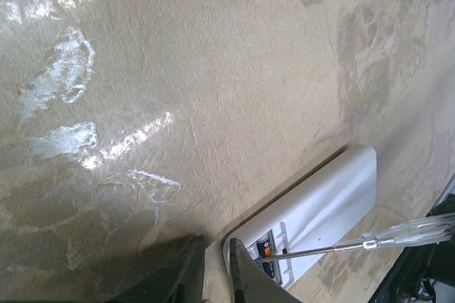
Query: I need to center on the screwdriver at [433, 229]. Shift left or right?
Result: right
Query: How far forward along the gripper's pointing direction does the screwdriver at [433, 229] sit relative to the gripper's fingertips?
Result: 11 mm
